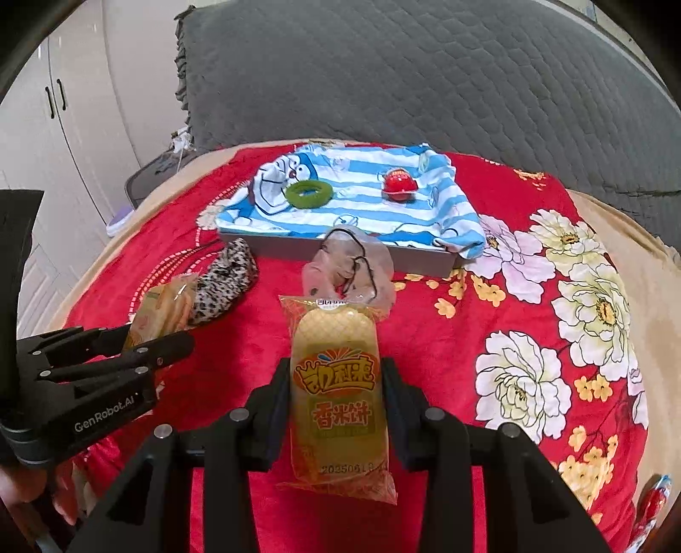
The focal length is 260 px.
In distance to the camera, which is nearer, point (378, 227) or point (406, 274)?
point (406, 274)

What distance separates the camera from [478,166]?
0.43 metres

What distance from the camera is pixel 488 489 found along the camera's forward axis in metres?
0.05

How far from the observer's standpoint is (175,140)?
2.913 ft

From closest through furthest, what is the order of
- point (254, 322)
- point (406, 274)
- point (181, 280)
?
point (181, 280), point (254, 322), point (406, 274)

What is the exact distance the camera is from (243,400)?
20.7 centimetres

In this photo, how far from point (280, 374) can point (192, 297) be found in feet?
0.33

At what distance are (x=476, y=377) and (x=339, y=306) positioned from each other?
0.508 feet

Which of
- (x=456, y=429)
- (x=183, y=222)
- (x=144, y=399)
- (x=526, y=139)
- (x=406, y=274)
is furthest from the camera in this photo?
(x=526, y=139)

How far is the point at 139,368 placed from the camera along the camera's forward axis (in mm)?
93

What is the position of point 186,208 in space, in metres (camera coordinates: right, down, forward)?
(-0.289, -0.169, 0.415)

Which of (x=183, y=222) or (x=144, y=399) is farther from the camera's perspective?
(x=183, y=222)

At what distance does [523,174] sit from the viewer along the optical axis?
0.41m

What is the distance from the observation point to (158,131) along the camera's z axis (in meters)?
0.96

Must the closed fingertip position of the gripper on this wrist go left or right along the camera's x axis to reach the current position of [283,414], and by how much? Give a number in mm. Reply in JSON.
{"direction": "left", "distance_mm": 22}

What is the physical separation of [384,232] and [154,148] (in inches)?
59.92

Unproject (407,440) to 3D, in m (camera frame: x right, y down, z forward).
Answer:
(0.020, 0.042, 0.067)

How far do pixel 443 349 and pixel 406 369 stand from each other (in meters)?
0.04

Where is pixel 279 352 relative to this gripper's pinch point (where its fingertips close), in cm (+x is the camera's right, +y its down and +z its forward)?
(-5.7, 1.5, 10.8)

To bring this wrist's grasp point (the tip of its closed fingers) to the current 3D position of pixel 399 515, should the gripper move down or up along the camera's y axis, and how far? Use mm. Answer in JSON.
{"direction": "down", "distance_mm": 120}

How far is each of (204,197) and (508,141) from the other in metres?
0.73

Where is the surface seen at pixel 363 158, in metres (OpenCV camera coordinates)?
(0.043, -0.244, 0.411)

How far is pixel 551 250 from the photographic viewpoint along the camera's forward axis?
271 mm

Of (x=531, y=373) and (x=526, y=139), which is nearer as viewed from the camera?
(x=531, y=373)

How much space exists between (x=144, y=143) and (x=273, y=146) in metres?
1.16

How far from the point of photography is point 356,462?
86 mm

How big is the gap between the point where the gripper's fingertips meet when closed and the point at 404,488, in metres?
0.12
